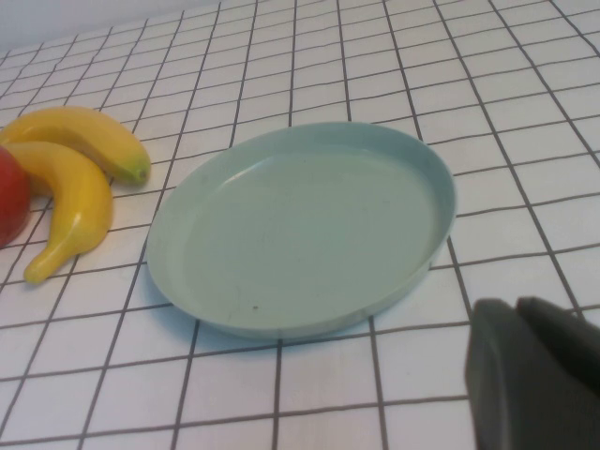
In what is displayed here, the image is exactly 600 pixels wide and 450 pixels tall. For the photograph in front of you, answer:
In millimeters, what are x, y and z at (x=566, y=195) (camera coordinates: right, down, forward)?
(155, -20, 321)

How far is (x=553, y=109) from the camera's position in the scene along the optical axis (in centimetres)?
38.7

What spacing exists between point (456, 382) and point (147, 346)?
15.8cm

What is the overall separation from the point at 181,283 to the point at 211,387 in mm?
75

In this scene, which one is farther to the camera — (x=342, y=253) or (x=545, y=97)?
(x=545, y=97)

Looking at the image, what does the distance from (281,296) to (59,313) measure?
136 millimetres

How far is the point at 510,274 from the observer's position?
0.287 metres

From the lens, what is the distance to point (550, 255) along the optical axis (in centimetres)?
29.1

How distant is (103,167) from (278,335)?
22.2 cm

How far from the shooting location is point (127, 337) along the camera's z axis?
1.016 ft

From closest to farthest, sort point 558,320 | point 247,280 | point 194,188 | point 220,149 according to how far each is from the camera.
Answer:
point 558,320 < point 247,280 < point 194,188 < point 220,149

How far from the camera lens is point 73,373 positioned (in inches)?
11.74

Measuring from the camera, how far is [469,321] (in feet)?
0.887

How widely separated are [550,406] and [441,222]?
0.810 feet

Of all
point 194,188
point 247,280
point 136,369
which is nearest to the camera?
point 136,369

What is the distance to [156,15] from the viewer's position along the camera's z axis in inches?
28.94

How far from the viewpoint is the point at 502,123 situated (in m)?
0.387

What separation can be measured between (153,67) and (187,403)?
1.387 ft

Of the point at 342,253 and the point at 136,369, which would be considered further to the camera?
the point at 342,253

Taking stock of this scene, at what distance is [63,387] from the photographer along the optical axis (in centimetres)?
29.2

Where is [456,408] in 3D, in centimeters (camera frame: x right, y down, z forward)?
(6.9, 7.4, 23.8)

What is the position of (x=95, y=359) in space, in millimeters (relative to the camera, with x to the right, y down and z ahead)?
(-105, 68, 302)
